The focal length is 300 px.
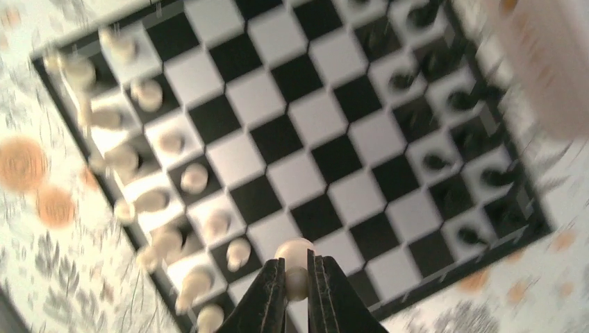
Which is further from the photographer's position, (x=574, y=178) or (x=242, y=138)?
(x=574, y=178)

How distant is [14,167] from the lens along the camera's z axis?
0.218 metres

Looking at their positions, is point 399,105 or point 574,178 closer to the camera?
point 399,105

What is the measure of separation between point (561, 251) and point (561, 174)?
0.207 ft

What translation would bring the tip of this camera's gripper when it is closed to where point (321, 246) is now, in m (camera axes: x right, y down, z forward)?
(0.017, 0.022, 0.119)

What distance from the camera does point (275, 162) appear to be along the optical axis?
0.209 metres

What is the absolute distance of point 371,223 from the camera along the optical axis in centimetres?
21.5

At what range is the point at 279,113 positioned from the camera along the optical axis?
20.8 centimetres

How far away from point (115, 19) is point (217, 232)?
16.2 centimetres

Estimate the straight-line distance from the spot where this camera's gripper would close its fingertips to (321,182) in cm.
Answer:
12.0

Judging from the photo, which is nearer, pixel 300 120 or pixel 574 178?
pixel 300 120

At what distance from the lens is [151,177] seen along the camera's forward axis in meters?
0.206

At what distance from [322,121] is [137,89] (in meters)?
0.127

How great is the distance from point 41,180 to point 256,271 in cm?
17.4

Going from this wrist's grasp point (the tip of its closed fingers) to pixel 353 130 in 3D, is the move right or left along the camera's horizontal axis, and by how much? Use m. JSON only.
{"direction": "right", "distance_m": 0.039}

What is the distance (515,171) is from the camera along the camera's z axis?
0.218 metres

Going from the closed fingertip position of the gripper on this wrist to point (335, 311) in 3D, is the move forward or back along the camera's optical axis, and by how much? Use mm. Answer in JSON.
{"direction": "back", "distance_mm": 34}

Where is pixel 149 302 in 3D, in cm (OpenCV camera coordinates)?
(-11.3, 10.3, 22.8)

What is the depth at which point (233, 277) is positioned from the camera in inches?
8.37

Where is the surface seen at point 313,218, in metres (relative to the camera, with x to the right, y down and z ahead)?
(0.013, 0.035, 0.213)

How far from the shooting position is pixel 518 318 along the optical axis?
241 millimetres

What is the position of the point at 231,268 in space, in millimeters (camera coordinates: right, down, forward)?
(-46, 71, 212)

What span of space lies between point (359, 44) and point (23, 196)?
0.888ft

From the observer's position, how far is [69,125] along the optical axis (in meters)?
0.204
